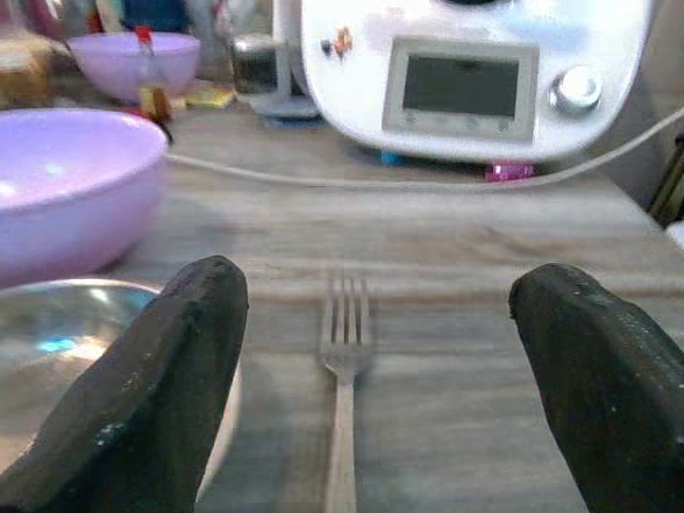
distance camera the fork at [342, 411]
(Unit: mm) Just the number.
173
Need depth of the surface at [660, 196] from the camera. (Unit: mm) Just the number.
654
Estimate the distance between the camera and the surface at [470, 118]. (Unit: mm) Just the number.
381
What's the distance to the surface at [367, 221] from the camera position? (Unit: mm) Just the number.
304
